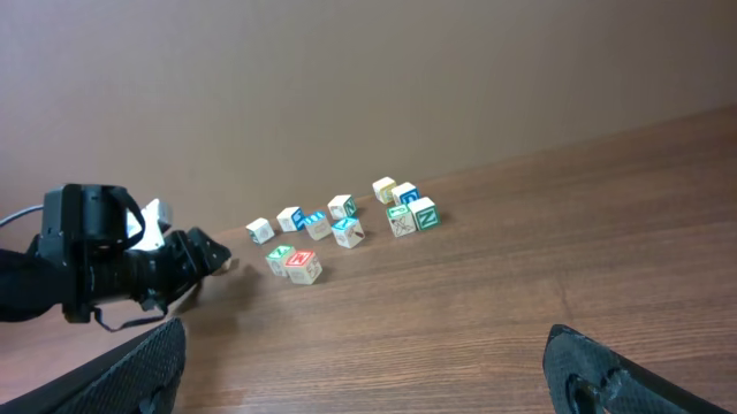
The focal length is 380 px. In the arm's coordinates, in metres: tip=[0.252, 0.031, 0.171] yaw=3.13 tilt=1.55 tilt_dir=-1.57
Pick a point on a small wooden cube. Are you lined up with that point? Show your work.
Small wooden cube: at (400, 217)
Going straight down, the gripper lands: below the picture
Offset right in the picture ≈ -0.008 m
Offset up in the picture ≈ 0.360 m
Picture right, in the arm's axes = (cos(yaw), sin(yaw)) = (cos(3.13), sin(3.13)) = (-1.000, 0.012)
Picture up, in the arm's axes = (-sin(yaw), cos(yaw)) = (-0.012, -1.000)
Move = offset right * picture right + offset up * picture up = -0.008 * (-1.000, 0.012) + 0.360 * (-0.012, -1.000) = (0.004, -0.360) m
New position = tip + move = (0.252, 0.031) + (0.004, -0.360) = (0.256, -0.329) m
Distance to move = sqrt(0.004^2 + (-0.360)^2) = 0.360 m
Lined up (within 0.02 m)? 0.360 >= 0.02, so no
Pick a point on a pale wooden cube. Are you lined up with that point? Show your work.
Pale wooden cube: at (303, 266)
Going straight down, the gripper lands: below the picture
Offset right in the picture ≈ -0.134 m
Offset up in the picture ≈ 0.305 m
Picture right, in the arm's axes = (cos(yaw), sin(yaw)) = (cos(3.13), sin(3.13)) = (-1.000, 0.012)
Picture up, in the arm's axes = (-sin(yaw), cos(yaw)) = (-0.012, -1.000)
Move = offset right * picture right + offset up * picture up = -0.134 * (-1.000, 0.012) + 0.305 * (-0.012, -1.000) = (0.130, -0.307) m
New position = tip + move = (0.252, 0.031) + (0.130, -0.307) = (0.382, -0.276) m
Distance to move = sqrt(0.130^2 + (-0.307)^2) = 0.333 m
Lined up (within 0.02 m)? 0.333 >= 0.02, so no
